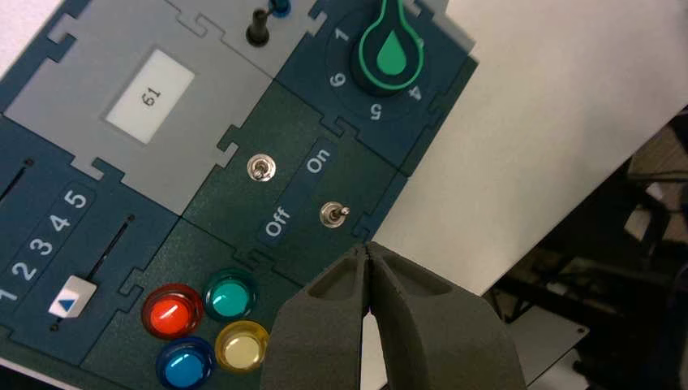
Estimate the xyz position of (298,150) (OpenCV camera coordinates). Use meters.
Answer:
(-0.028, -0.029, 0.221)

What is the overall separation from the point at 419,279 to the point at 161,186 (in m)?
0.165

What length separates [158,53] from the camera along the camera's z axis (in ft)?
0.645

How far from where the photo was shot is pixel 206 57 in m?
0.203

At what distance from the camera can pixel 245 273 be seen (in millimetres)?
215

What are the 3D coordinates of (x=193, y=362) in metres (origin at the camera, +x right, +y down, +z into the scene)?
(-0.087, 0.096, 0.204)

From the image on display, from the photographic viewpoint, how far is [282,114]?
217 millimetres

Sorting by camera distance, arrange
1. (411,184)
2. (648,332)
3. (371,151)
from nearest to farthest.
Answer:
(371,151) < (411,184) < (648,332)

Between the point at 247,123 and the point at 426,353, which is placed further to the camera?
the point at 247,123

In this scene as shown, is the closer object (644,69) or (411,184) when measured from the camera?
(411,184)

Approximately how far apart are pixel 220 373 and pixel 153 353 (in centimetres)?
4.1

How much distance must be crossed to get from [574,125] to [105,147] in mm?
437

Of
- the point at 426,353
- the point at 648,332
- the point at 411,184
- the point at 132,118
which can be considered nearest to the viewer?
the point at 426,353

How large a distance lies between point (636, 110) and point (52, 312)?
0.572m

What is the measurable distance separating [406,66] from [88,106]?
7.16 inches

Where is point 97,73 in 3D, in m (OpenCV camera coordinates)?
(-0.133, -0.068, 0.189)

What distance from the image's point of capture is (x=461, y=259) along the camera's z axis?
14.01 inches

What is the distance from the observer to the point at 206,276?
21.0 centimetres

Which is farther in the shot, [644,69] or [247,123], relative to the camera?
[644,69]

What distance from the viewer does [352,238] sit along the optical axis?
23.3cm

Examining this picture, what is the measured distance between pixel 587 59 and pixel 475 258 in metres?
0.256

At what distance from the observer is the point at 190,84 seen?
0.664 feet

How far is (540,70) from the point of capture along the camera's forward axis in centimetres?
36.9
